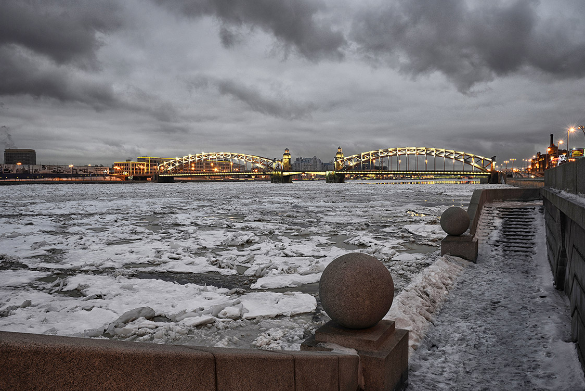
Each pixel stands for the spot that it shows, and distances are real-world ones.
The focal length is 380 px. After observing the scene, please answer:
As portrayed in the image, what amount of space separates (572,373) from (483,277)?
441cm

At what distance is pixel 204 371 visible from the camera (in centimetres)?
202

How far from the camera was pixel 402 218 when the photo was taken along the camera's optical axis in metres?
19.0

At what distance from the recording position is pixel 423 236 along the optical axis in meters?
13.5

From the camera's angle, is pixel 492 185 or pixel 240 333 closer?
pixel 240 333

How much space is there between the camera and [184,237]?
1303 centimetres

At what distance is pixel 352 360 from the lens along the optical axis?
11.4 feet

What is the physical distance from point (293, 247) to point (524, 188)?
1577 centimetres

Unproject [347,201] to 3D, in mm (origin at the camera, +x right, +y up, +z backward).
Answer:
(4732, -556, -32634)

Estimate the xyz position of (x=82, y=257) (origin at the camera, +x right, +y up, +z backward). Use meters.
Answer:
(-5.51, -1.63, -9.88)

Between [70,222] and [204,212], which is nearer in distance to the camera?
[70,222]

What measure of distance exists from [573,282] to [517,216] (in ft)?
35.6

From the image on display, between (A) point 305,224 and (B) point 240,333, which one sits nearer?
(B) point 240,333

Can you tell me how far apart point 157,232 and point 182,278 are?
270 inches

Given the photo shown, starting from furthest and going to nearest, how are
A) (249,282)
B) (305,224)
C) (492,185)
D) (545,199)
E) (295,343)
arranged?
(492,185) > (305,224) > (545,199) > (249,282) > (295,343)

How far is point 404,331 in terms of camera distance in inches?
163

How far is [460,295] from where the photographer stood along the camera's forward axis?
7.44 meters

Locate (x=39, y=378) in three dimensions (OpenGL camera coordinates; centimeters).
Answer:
(-96, -69, -142)

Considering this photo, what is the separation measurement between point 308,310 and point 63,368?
5037 millimetres

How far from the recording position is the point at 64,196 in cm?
4082

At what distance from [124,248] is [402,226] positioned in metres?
10.8

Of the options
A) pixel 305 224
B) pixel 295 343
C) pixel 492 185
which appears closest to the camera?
pixel 295 343

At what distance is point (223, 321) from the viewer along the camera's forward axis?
5678 mm
